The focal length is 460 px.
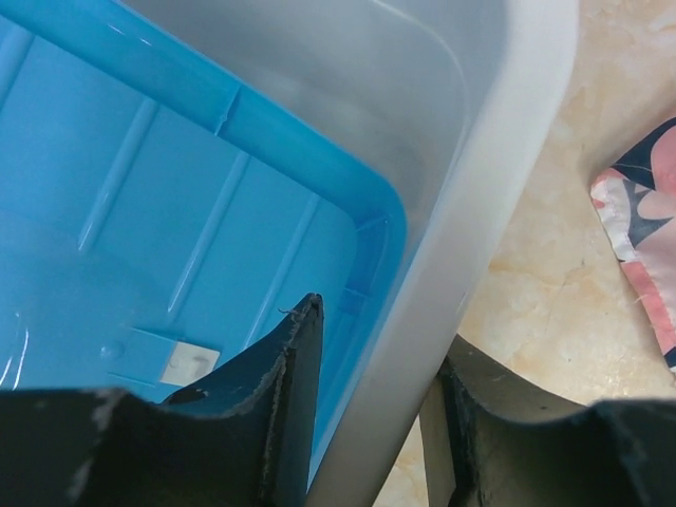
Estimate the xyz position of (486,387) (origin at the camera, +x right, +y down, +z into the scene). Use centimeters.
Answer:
(2.6, 2.4, 7.9)

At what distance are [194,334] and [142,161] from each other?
7.6 cm

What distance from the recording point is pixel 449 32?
123 mm

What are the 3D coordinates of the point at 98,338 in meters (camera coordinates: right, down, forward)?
(-0.092, 0.033, 0.181)

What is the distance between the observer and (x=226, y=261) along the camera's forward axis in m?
0.201

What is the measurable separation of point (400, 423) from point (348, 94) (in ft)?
0.542

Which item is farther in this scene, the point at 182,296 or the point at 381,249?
the point at 381,249

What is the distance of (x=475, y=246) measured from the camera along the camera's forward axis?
9.1cm

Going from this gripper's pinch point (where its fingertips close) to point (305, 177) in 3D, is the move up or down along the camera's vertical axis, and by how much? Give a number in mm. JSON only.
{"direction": "up", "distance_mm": 53}

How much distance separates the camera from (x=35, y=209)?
156mm

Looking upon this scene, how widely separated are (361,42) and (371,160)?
0.233ft

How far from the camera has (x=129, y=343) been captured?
0.616 feet

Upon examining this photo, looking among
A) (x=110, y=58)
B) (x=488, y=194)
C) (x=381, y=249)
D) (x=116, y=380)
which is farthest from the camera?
(x=381, y=249)

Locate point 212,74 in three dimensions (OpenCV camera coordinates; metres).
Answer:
(-0.046, -0.066, 0.171)

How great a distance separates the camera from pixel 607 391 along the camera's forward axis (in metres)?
0.244

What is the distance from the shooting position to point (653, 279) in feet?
0.777

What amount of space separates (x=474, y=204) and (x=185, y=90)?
12.5 cm

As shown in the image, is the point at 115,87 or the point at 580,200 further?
the point at 580,200

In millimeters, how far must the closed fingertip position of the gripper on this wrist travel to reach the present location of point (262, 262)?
77

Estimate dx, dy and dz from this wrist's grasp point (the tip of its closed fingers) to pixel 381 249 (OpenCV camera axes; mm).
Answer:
(13, -21, 89)

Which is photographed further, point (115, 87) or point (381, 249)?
point (381, 249)

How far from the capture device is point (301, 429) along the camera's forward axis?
104 mm

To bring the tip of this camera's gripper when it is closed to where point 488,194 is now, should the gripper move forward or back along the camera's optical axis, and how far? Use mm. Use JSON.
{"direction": "back", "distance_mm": 58}

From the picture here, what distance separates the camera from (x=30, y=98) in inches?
5.82

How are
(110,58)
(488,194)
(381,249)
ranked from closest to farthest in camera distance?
(488,194) → (110,58) → (381,249)

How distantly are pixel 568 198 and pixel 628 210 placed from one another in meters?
0.033

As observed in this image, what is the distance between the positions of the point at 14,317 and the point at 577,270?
25.9cm
